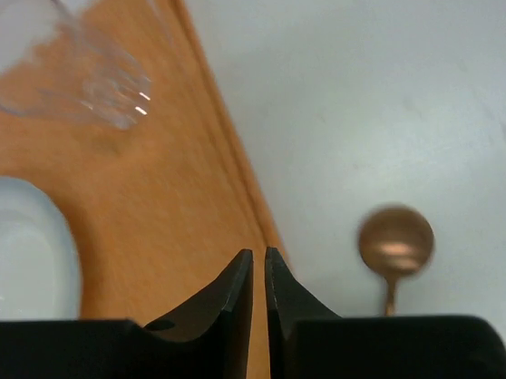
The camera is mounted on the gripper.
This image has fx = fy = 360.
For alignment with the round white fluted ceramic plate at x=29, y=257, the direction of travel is left.
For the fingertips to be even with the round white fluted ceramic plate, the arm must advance 91 mm.
